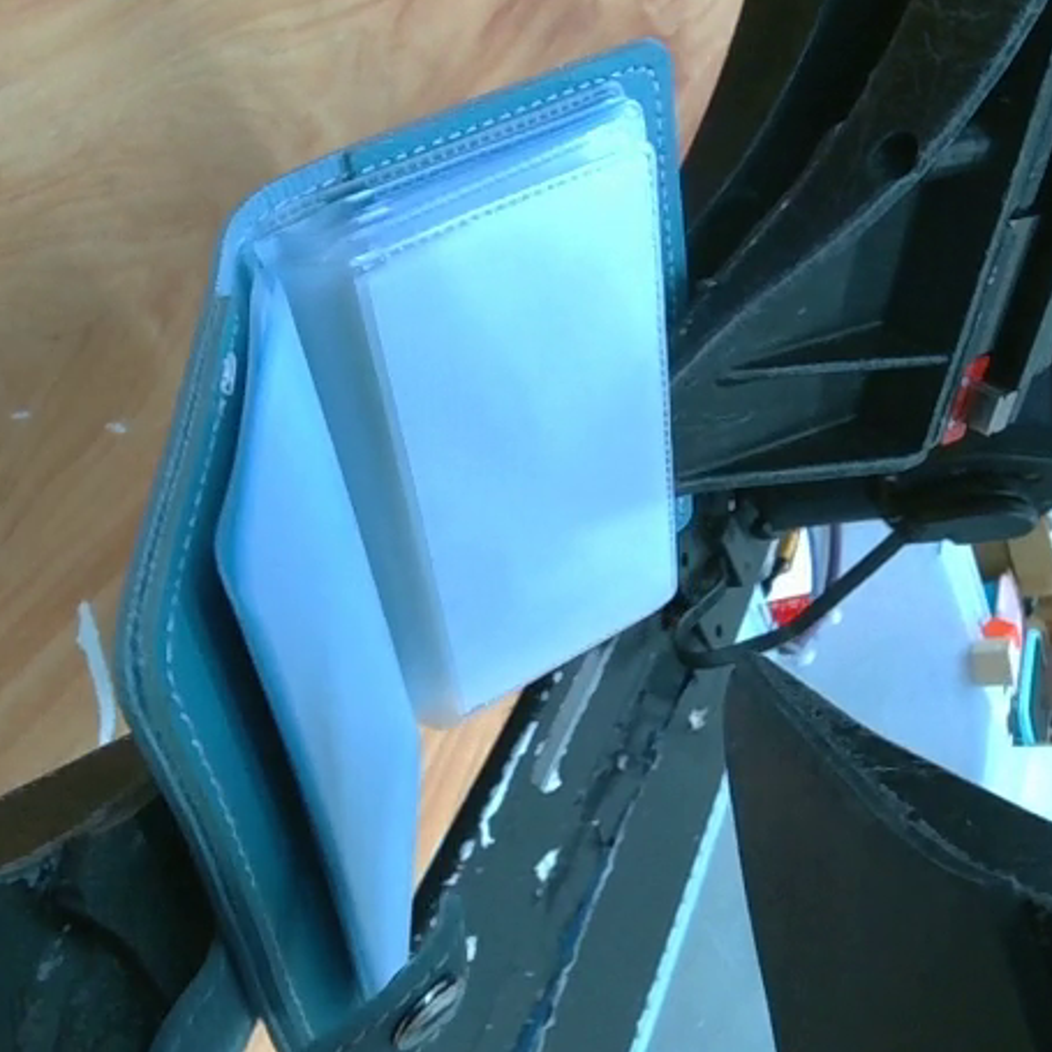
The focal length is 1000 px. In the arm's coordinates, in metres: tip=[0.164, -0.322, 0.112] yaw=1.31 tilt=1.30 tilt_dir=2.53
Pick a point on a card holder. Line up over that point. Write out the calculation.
Card holder: at (255, 810)
Going straight down, the gripper lands at: (391, 681)
Offset right in the picture ~ -0.055 m
Offset up in the picture ~ -0.020 m
Picture right, in the arm's axes = (cos(yaw), sin(yaw)) = (cos(1.31), sin(1.31)) = (0.258, 0.966)
Picture up, in the arm's axes = (-sin(yaw), cos(yaw)) = (-0.966, 0.258)
Move = offset right * picture right + offset up * picture up = -0.055 * (0.258, 0.966) + (-0.020) * (-0.966, 0.258) = (0.005, -0.058) m
New position = tip + move = (0.164, -0.322) + (0.005, -0.058) = (0.169, -0.380) m
Distance to move = sqrt(0.005**2 + (-0.058)**2) = 0.058 m
Lined up to begin with (within 0.02 m)? 0.058 >= 0.02, so no
